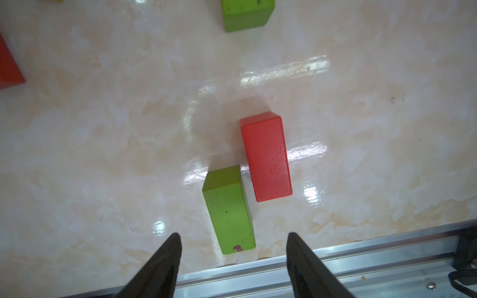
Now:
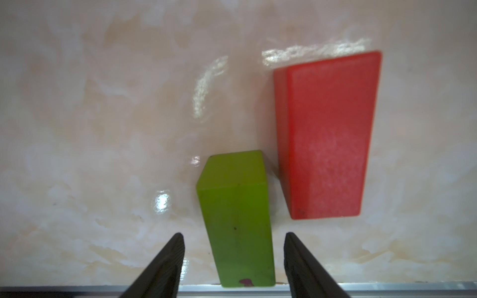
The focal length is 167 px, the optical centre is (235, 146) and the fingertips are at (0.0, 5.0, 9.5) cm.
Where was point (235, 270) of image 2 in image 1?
[230, 240]
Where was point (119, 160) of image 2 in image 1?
[148, 183]
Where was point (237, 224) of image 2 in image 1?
[227, 209]
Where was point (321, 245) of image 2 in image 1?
[287, 223]
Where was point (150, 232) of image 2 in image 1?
[169, 231]
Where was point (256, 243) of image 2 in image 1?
[239, 219]
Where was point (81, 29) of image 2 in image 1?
[128, 109]
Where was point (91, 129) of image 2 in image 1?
[130, 164]
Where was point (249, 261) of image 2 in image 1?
[237, 233]
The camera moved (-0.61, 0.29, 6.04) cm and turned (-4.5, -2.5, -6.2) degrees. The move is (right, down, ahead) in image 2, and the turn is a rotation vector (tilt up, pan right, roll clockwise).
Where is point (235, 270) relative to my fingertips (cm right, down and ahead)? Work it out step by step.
Same point in image 1: (230, 240)
Lens distortion: small
With the camera's turn undone = (230, 240) rotated by (4.5, 2.5, 6.2) degrees = (228, 223)
Parallax in y = 223 - 270 = -47 px
Pixels from centre = 223 - 146 = 77 px
Depth = (focal length × move down - pixels from centre × move ahead) / parallax = (167 × 0.29 - 77 × 6.04) / (-47) = (48.43 - 465.08) / (-47) = -416.65 / (-47) = 8.9 cm
Right of the camera ≈ 0.0 cm
Down from the camera ≈ 6.2 cm
From the fingertips = (right, down, depth) - fingertips = (0.0, 6.2, 8.9) - (0.0, 5.0, 9.5) = (0.0, 1.2, -0.6) cm
Is that point where the fingertips would close? yes
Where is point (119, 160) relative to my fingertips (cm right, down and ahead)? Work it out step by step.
Same point in image 1: (148, 183)
Lens distortion: small
With the camera's turn undone = (148, 183) rotated by (4.5, 2.5, 6.2) degrees = (155, 160)
Parallax in x = 155 - 119 = 36 px
Pixels from centre = 155 - 235 = -80 px
Depth = (focal length × move right - pixels from centre × move ahead) / parallax = (167 × (-0.61) - (-80) × 6.04) / 36 = (-101.87 - (-483.2)) / 36 = 381.33 / 36 = 10.6 cm
Right of the camera = (x - centre x) × depth / focal length = (119 - 235) × 10.6 / 167 = -7.4 cm
Down from the camera = (y - centre y) × depth / focal length = (160 - 146) × 10.6 / 167 = 0.9 cm
From the fingertips = (right, down, depth) - fingertips = (-7.4, 0.9, 10.6) - (0.0, 5.0, 9.5) = (-7.4, -4.1, 1.1) cm
Is that point where the fingertips would close? no
